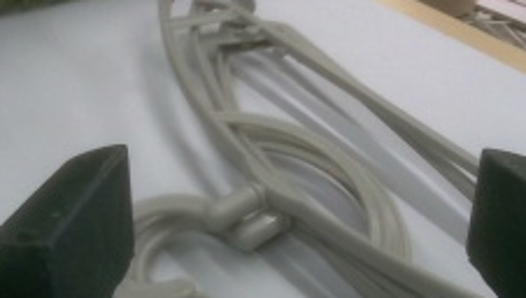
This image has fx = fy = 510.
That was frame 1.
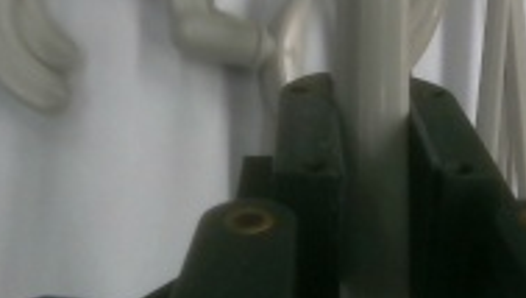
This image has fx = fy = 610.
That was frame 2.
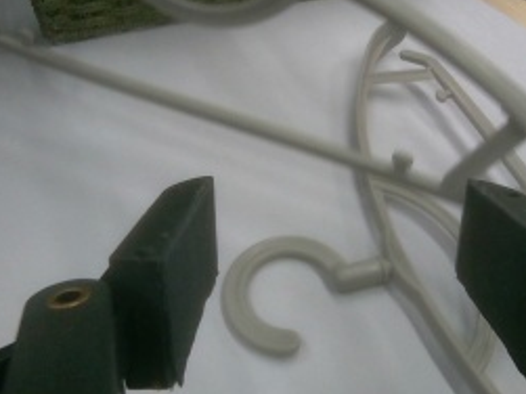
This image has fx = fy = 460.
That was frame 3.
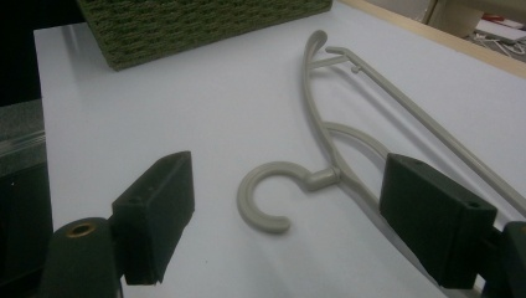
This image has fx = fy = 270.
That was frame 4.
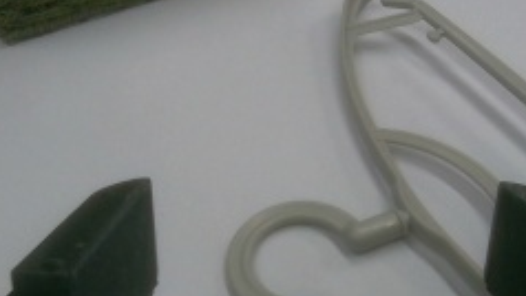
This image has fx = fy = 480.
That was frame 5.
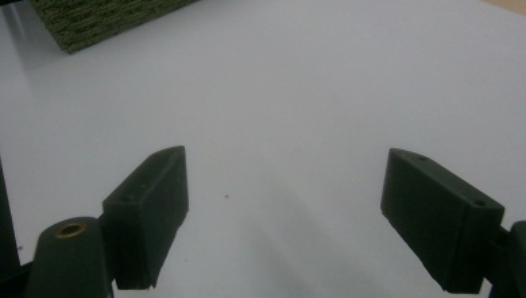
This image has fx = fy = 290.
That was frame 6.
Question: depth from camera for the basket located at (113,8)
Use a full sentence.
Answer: The distance between the camera and the basket located at (113,8) comes out to 321mm.

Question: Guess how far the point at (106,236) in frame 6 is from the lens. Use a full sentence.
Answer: The distance between the camera and the point at (106,236) in frame 6 comes out to 66mm.

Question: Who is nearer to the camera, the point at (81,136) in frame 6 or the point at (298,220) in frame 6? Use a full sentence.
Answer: Weighing the point at (81,136) in frame 6 against the point at (298,220) in frame 6 for camera distance, the nearer is the point at (298,220) in frame 6.

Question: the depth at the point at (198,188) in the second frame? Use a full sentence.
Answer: Along the camera's viewing axis, the point at (198,188) in the second frame is 191mm out.

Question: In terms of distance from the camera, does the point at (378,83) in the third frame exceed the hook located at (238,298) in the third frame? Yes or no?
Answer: Yes

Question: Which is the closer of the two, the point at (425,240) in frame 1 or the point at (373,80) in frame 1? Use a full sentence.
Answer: Looking at the point at (425,240) in frame 1 and the point at (373,80) in frame 1, the camera sits closer to the point at (425,240) in frame 1.

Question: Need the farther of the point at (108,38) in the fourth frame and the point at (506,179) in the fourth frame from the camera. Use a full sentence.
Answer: Of the point at (108,38) in the fourth frame and the point at (506,179) in the fourth frame, the one with the larger depth is the point at (108,38) in the fourth frame.

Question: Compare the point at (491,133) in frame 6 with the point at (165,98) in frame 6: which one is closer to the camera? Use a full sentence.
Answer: Between the point at (491,133) in frame 6 and the point at (165,98) in frame 6, the one that comes first in depth is the point at (491,133) in frame 6.

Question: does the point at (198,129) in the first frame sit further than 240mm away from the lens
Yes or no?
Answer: Yes

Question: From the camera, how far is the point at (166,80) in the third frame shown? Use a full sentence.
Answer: In camera coordinates, the point at (166,80) in the third frame shown has a depth of 335mm.

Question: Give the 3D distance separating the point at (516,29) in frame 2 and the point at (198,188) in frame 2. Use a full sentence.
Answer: Measured in 3D, the distance from the point at (516,29) in frame 2 to the point at (198,188) in frame 2 is 155mm.

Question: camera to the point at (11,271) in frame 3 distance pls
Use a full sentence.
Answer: The range from the camera to the point at (11,271) in frame 3 is 232mm.

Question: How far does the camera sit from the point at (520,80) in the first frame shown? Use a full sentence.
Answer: The depth at the point at (520,80) in the first frame shown is 419mm.

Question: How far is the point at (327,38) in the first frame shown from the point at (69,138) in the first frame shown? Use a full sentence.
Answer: The Euclidean distance from the point at (327,38) in the first frame shown to the point at (69,138) in the first frame shown measures 235mm.

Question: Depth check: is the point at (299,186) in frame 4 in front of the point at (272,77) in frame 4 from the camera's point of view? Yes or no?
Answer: Yes

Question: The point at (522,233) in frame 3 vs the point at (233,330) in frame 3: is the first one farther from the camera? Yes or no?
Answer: No

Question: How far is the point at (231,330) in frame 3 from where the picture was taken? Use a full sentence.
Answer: The image puts the point at (231,330) in frame 3 at a depth of 215mm.

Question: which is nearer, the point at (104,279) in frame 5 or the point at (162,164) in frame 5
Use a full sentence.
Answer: From the camera's viewpoint, the closer of the point at (104,279) in frame 5 and the point at (162,164) in frame 5 is the point at (104,279) in frame 5.

